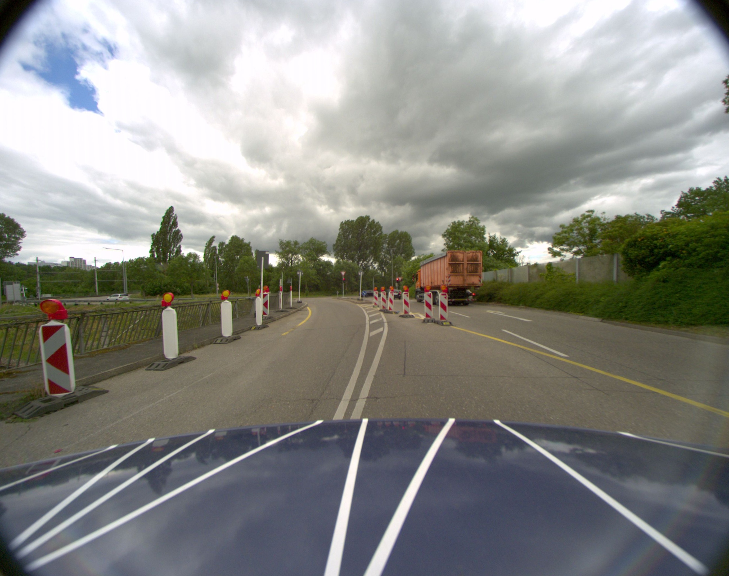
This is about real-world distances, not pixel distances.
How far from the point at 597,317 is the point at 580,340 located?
316cm

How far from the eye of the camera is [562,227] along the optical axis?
1445 cm

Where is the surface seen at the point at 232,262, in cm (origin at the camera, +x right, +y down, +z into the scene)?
(-3984, -848, 7658)

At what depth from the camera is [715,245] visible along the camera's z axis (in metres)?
7.35

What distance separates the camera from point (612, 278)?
1099cm

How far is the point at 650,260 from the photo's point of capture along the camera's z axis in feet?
28.7

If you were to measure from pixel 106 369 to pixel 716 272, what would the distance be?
15195mm

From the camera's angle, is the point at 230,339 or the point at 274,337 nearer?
the point at 230,339

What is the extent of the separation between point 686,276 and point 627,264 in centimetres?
167

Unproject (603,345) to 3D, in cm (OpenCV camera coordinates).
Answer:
(636, 146, 685)

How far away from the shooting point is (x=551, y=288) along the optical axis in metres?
13.9

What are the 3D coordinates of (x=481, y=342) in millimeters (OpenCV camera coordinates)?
(3466, 1534, 7685)

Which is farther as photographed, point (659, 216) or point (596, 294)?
point (659, 216)

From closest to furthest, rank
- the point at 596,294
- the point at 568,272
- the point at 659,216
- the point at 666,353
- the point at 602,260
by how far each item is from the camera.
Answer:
the point at 666,353 → the point at 596,294 → the point at 602,260 → the point at 568,272 → the point at 659,216

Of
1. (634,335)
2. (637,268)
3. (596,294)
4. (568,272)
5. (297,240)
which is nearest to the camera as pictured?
(634,335)

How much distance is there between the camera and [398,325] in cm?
1138

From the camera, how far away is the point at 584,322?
9831mm

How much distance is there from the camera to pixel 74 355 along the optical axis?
82.0ft

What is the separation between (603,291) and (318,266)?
210 ft

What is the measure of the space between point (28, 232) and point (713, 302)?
12715 centimetres

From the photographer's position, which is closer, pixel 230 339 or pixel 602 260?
pixel 230 339

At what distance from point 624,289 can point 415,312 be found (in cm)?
1029

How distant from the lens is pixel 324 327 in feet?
34.3
